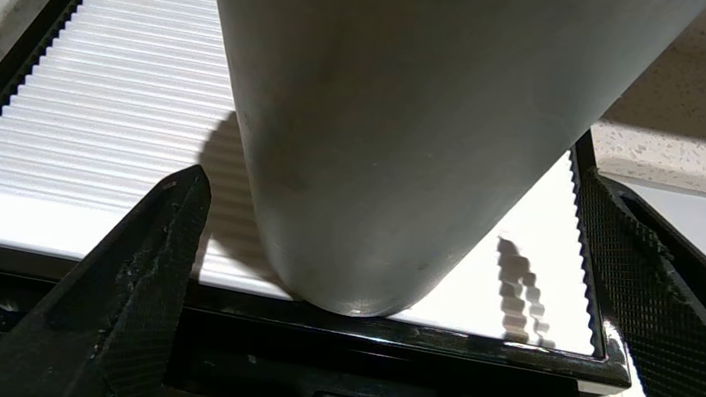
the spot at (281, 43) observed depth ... 7cm.
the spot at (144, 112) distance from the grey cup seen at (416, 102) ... 13cm.
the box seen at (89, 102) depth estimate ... 17cm.
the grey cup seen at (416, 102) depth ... 7cm.
